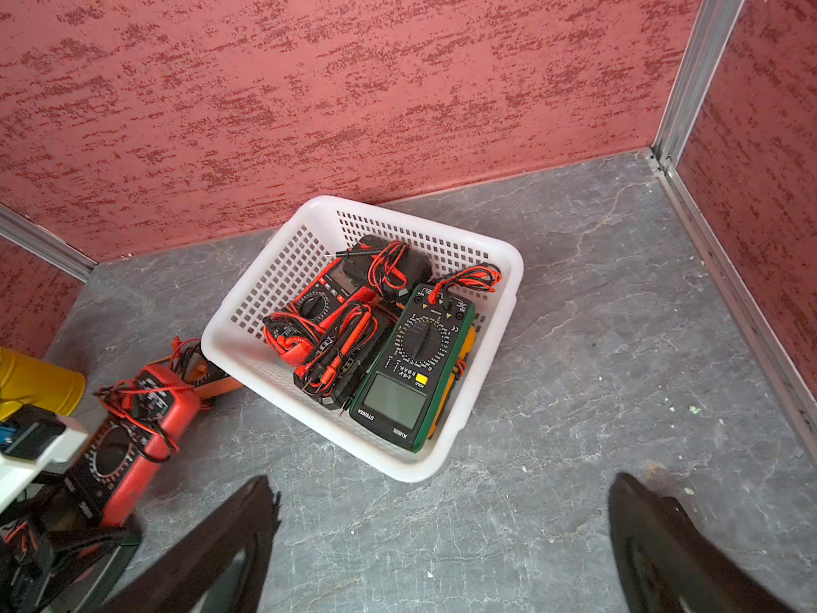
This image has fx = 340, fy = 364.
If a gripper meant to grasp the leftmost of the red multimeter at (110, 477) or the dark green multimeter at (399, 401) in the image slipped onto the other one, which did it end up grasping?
The dark green multimeter.
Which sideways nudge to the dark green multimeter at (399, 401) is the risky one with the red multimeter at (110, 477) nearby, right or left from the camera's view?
Left.
